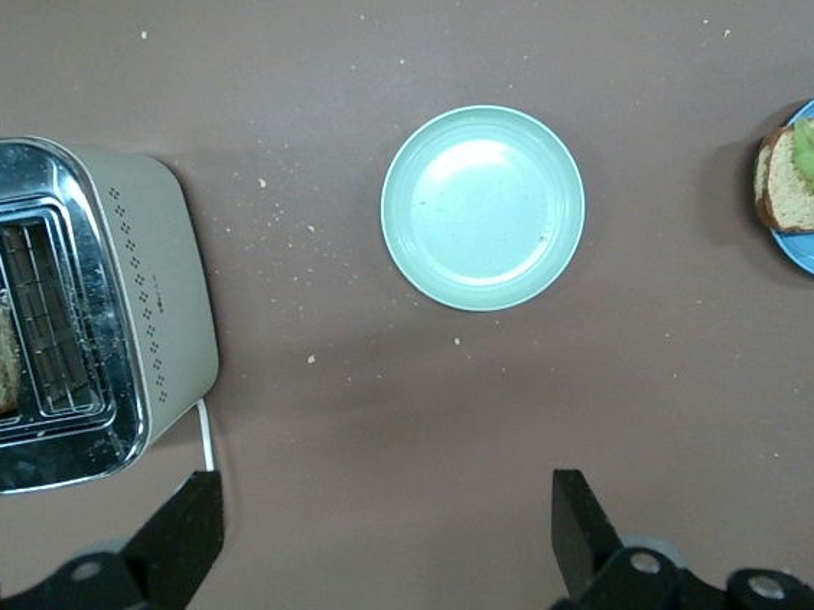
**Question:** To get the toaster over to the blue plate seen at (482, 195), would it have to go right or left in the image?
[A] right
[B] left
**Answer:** A

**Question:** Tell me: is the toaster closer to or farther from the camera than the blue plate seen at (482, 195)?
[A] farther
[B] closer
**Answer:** B

